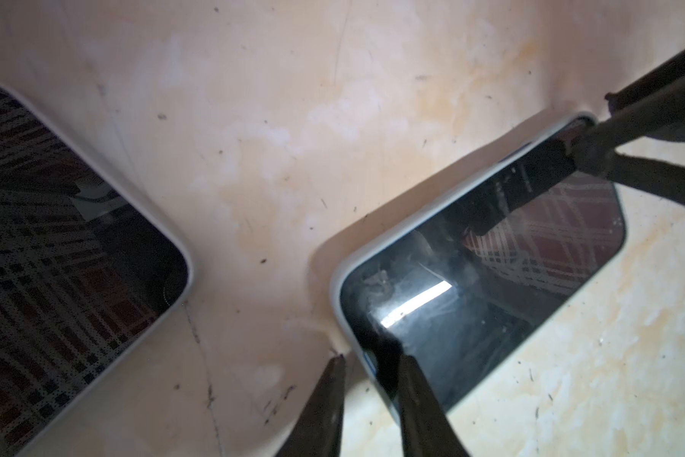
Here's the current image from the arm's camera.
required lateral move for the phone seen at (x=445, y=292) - right
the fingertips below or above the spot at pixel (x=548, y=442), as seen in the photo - above
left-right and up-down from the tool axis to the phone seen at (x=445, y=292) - right by 0.03 m / up by 0.02 m
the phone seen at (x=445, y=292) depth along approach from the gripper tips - 0.02 m
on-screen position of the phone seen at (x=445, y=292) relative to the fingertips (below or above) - above
